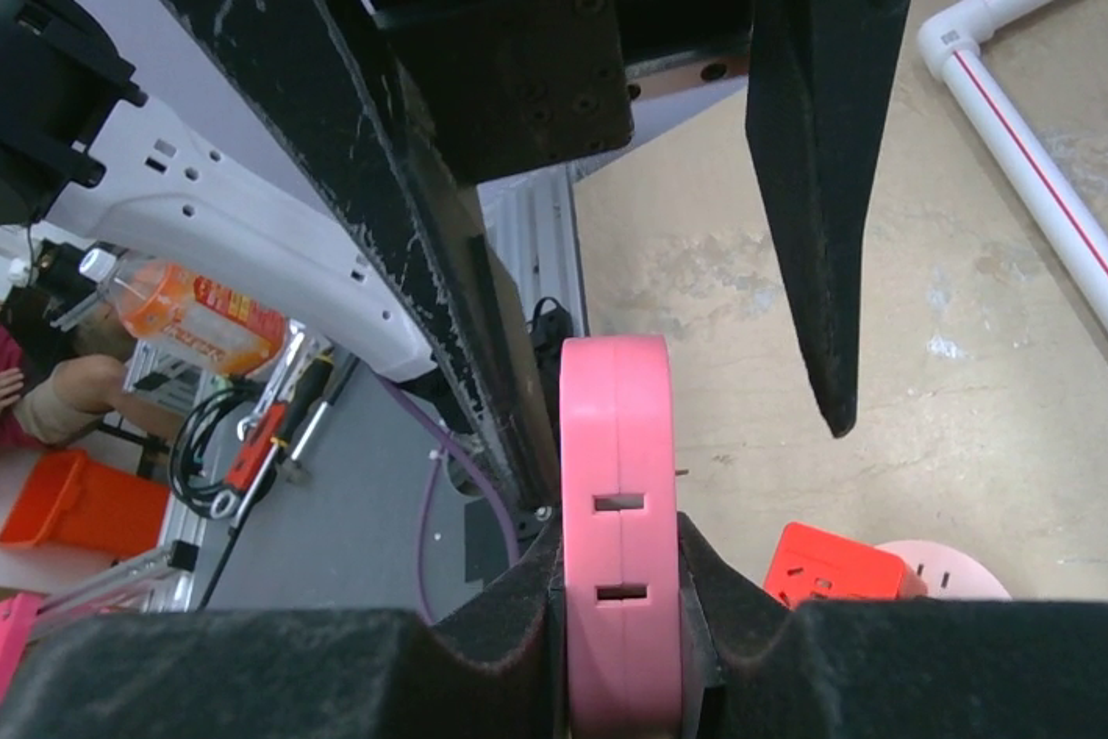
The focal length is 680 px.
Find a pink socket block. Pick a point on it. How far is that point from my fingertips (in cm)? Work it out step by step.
Where the fingertips would meet: at (625, 505), depth ~ 14.8 cm
Pink socket block: at (619, 485), depth ~ 9.5 cm
Ahead = object depth - fingertip depth = 9.5 - 14.8 = -5.3 cm
Right of the fingertips ~ 0.0 cm
Down from the fingertips ~ -1.2 cm
Straight-line distance = sqrt(ahead**2 + right**2 + down**2) = sqrt((-5.3)**2 + 0.0**2 + (-1.2)**2) = 5.4 cm
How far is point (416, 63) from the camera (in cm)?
12.5
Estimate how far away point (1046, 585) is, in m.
0.342
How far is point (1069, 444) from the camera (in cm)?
36.3
